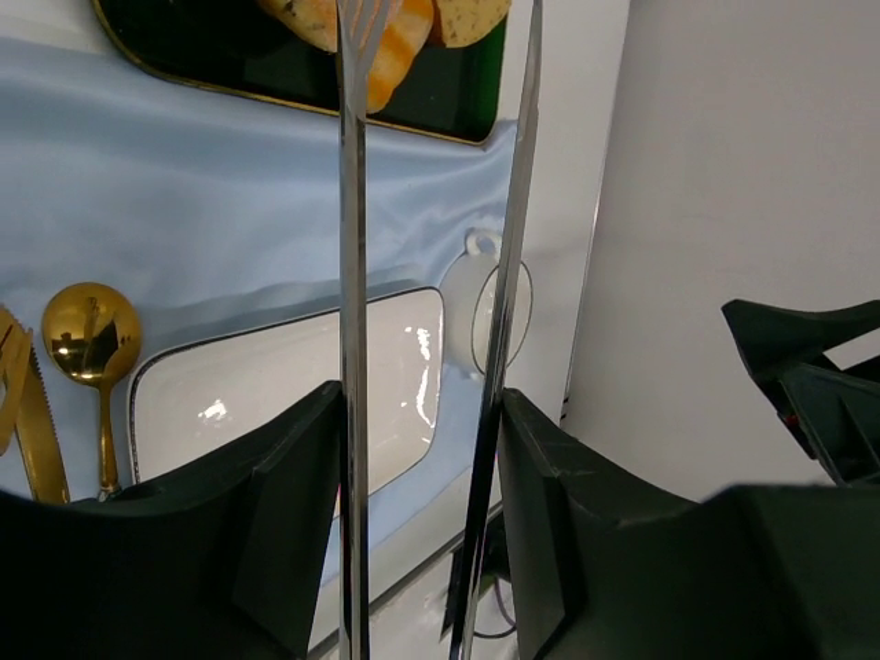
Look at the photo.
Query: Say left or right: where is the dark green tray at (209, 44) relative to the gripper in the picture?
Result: Left
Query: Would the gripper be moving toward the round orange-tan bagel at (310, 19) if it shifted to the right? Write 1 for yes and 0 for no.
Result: 0
